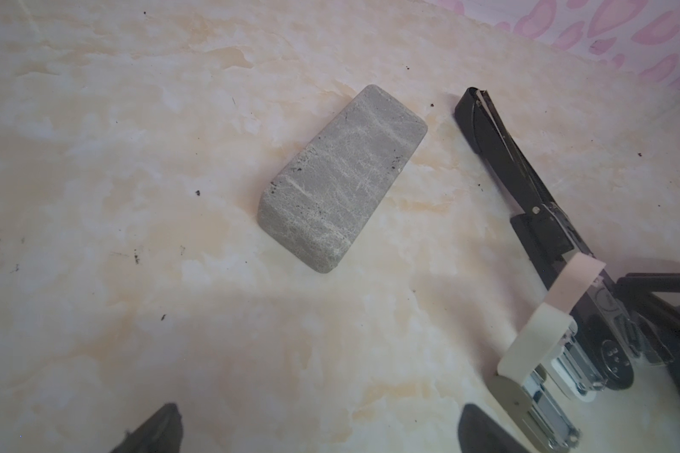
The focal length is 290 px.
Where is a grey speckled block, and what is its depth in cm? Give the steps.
Position in the image: (320, 200)
Edge pixels: (304, 148), (379, 202)
Size in pixels = sqrt((379 - 304)^2 + (202 - 148)^2) = 92 px
Actual size ≈ 6.4 cm
Distance from the camera = focal length * actual size / size in pixels = 290 * 6.4 / 92 = 20.2 cm
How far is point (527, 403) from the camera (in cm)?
18.6
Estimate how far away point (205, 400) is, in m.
0.160
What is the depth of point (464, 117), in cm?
31.3
